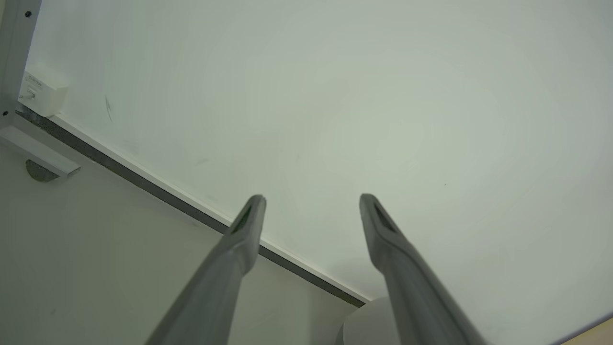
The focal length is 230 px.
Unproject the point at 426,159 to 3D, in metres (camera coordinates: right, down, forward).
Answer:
(0.348, -0.072, 0.675)

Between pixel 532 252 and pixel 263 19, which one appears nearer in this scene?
pixel 263 19

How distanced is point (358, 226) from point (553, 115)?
0.638m

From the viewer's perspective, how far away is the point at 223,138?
0.628 m

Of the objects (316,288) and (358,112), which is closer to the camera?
(358,112)

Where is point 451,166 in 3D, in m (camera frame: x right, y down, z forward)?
(0.429, -0.052, 0.688)

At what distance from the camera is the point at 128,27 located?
1.635 feet

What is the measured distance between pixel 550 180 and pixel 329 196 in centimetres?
71.2

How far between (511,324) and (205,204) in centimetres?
152.4

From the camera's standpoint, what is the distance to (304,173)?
68.8 cm

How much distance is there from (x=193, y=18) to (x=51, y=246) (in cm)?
56.8

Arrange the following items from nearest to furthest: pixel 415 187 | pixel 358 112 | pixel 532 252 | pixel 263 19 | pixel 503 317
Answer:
pixel 263 19, pixel 358 112, pixel 415 187, pixel 532 252, pixel 503 317

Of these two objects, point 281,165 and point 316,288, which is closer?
point 281,165

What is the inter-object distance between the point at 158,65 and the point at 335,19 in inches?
16.77

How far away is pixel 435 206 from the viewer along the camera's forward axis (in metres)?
0.756

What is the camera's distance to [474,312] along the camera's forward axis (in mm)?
1019

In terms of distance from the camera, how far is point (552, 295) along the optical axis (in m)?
1.008

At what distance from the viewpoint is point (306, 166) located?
67.7 cm

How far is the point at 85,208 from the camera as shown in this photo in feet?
1.794

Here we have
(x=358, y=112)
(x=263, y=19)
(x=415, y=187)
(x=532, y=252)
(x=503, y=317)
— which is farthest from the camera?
(x=503, y=317)

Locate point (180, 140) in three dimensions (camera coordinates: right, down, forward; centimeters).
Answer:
(-34.3, -11.9, 62.7)

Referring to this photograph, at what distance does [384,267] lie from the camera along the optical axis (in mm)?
78

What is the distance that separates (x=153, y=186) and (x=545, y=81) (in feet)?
3.678
